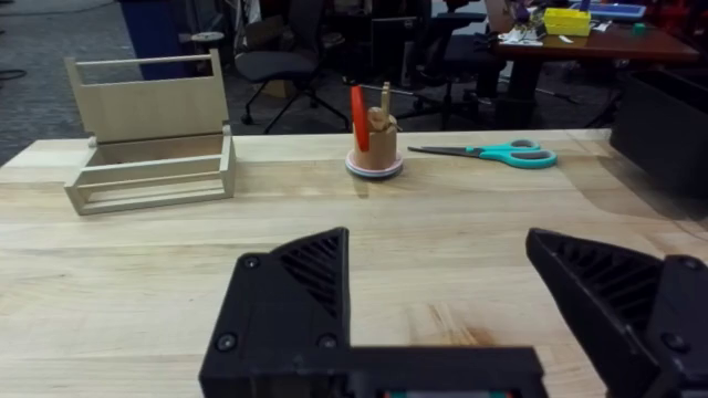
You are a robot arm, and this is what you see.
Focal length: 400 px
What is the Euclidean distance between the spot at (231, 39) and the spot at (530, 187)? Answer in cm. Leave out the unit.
424.9
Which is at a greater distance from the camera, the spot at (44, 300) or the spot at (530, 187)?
spot at (530, 187)
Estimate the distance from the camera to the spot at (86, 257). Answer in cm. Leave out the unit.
43.0
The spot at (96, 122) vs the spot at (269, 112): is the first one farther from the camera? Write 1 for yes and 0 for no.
0
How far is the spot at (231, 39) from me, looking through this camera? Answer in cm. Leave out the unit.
415.2
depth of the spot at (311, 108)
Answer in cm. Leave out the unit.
298.0
